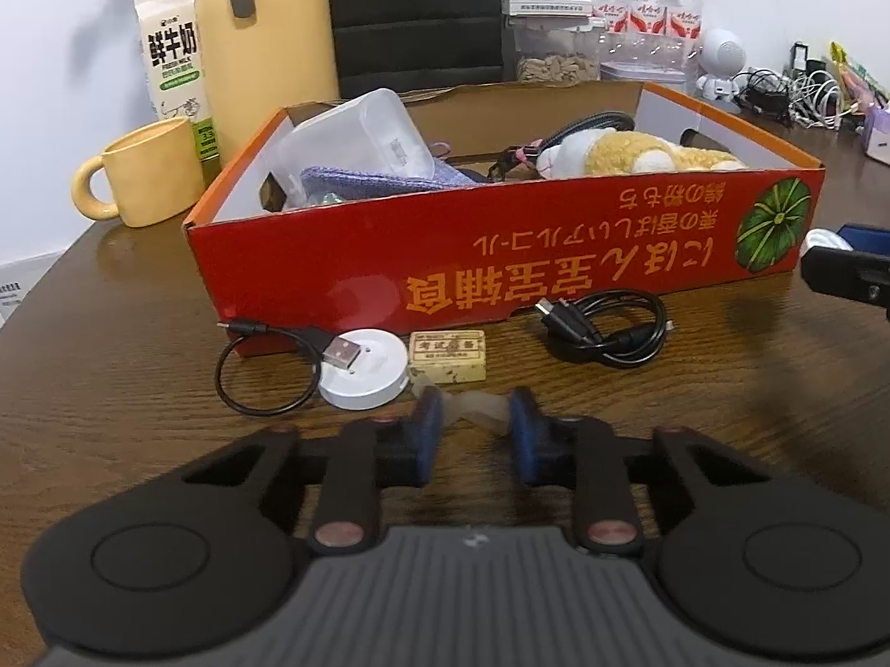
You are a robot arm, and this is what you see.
- To tow the yellow thermos toward the nearer side edge of the picture, do you pull it right?
- No.
- If the yellow eraser were nudged slightly to the right from the camera's view, would the yellow eraser and the yellow thermos end up further apart or closer together?
- Further apart.
- Were both items moved onto the same ray from the camera without changing their distances, which would be the occluded one, the yellow eraser or the yellow thermos?
- The yellow thermos.
- If you spun the picture half a turn, which of the white round puck or the yellow mug would sit lower in the frame?
- The yellow mug.
- An instruction says 'move ___ from the white round puck to reach the plush toy' in the camera's view. Which word would make it wrong, left or right?
- Left.
- Does a tool sliding straight from the plush toy to the yellow eraser move toward the image's right edge?
- No.
